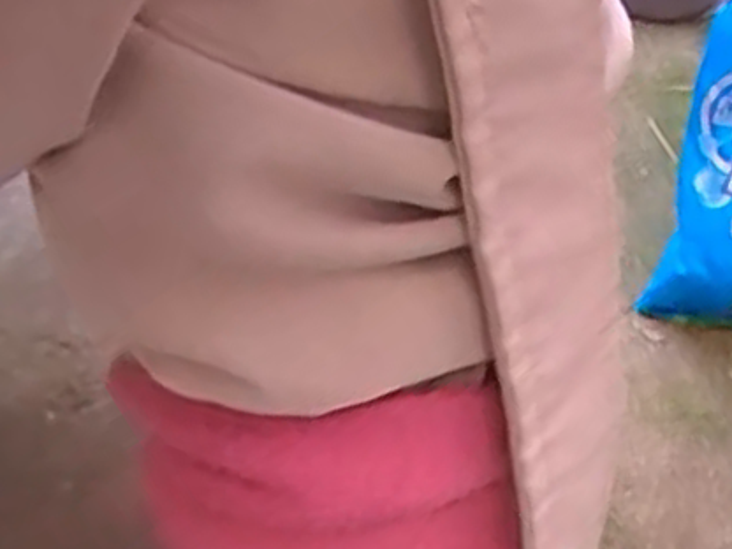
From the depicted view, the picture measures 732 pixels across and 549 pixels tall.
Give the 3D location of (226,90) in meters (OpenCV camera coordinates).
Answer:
(-0.021, -0.028, 0.184)

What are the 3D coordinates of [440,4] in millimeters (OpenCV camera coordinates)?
(11, -38, 169)

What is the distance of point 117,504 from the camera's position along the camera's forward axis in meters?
0.542

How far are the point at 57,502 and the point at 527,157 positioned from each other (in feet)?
1.327

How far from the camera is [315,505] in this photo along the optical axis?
21.2 cm

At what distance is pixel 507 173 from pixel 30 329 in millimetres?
470

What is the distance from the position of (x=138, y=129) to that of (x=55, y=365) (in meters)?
0.431

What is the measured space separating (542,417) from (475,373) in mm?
16

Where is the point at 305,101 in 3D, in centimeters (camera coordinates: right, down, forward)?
(-0.9, -2.6, 18.3)

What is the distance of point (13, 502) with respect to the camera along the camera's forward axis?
1.781 feet

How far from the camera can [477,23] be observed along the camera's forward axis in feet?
0.563

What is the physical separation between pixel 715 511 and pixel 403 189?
15.28 inches

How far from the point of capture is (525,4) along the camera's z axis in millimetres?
178

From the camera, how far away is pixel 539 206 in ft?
0.637

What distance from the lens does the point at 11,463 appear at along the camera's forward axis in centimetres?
55.8

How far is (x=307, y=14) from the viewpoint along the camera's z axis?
0.587 ft

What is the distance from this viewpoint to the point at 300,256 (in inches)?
7.71
